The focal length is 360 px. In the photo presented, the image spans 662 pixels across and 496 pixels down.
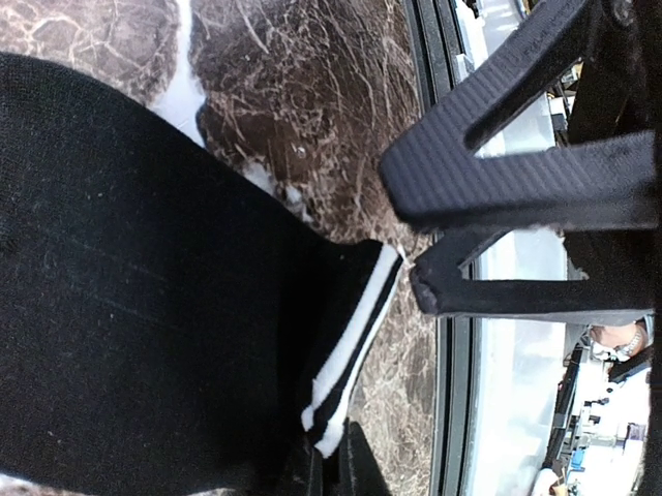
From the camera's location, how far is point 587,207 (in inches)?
1.59

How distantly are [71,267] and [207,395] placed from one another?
4.0cm

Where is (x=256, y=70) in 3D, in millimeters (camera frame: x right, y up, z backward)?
(-18, 48, -87)

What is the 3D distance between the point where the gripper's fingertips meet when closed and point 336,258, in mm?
50

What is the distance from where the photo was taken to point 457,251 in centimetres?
10.0

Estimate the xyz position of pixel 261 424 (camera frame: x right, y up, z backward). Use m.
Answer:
(-0.016, -0.044, -0.082)

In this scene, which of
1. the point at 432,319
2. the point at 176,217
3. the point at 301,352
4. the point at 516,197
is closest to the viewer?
the point at 516,197

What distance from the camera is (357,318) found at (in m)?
0.079

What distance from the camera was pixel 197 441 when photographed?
0.069 m

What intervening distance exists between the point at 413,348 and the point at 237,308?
3.41 inches

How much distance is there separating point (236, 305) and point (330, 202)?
4.4 centimetres

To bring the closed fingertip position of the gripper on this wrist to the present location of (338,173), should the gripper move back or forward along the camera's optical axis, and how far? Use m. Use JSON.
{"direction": "forward", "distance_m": 0.019}

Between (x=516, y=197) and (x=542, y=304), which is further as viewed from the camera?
(x=542, y=304)

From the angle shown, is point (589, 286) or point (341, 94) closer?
point (589, 286)

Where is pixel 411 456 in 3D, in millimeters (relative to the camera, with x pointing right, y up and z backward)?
(40, -94, -140)

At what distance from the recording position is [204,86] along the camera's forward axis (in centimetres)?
7.6

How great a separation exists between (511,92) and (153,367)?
0.084m

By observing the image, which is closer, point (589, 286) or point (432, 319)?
point (589, 286)

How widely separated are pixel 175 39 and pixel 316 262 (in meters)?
0.069

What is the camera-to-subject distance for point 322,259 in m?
0.100

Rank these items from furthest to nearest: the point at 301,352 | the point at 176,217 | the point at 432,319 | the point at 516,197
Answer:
the point at 432,319 > the point at 301,352 > the point at 176,217 > the point at 516,197

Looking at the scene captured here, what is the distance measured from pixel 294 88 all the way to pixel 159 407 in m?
0.090

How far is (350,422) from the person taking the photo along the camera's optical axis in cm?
8.4

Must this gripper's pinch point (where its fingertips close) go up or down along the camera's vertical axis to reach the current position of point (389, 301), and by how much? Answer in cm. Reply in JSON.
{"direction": "up", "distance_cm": 3.9}

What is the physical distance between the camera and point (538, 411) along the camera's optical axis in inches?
14.32

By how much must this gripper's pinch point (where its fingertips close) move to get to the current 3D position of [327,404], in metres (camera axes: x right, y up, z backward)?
(-0.001, 0.015, 0.012)

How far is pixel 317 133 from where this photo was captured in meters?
0.103
